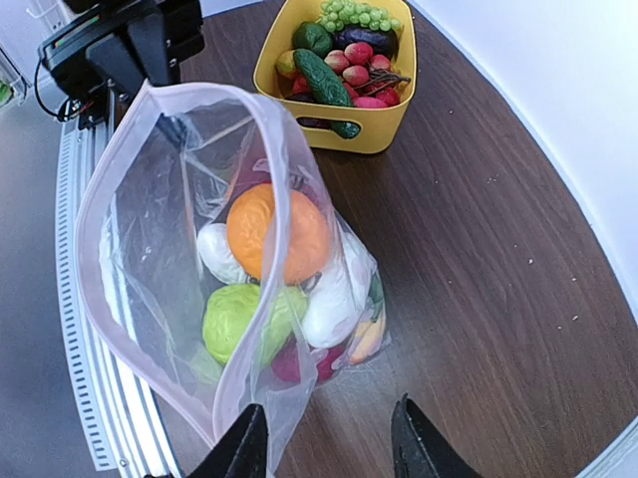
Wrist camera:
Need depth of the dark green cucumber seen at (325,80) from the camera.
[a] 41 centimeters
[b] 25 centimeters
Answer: a
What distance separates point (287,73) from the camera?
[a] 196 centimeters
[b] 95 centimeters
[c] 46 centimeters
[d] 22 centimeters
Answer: c
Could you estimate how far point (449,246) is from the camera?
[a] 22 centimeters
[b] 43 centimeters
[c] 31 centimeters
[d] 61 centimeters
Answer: b
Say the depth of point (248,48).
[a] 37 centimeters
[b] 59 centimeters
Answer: b
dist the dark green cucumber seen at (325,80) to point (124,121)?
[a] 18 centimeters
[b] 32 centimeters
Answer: b
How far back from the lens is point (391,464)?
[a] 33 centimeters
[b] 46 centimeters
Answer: a
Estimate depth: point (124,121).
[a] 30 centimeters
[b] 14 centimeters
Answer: b
